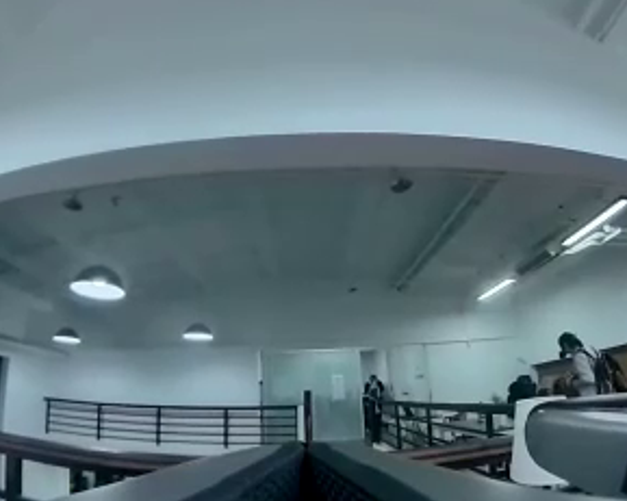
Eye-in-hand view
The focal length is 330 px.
Prompt: The point at (448, 176) is how far from the camera?
Response: 11.9 ft

Prompt: The point at (376, 172) is how far from the camera?
Response: 11.6 ft

Prompt: The point at (558, 139) is how far from the camera?
Response: 4.4 ft

Prompt: The point at (306, 107) is how far from the camera?
Response: 4.4 ft

Prompt: The point at (291, 367) is how far from the camera?
Response: 22.5 ft

